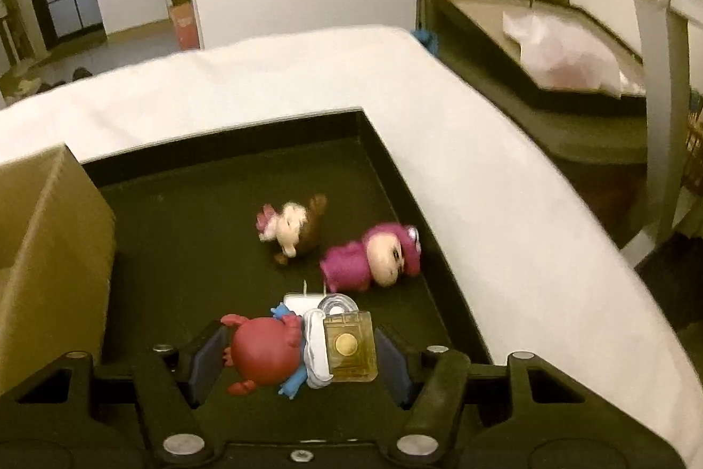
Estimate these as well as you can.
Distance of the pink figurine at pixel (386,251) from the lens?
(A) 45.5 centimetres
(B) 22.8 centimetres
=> B
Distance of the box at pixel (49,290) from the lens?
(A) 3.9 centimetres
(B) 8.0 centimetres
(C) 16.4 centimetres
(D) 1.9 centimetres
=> C
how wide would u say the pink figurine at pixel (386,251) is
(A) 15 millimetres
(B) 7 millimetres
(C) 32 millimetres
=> C
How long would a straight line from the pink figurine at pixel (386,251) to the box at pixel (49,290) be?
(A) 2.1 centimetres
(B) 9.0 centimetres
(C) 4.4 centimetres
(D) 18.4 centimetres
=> D
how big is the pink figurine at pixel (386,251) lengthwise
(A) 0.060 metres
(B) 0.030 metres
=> A
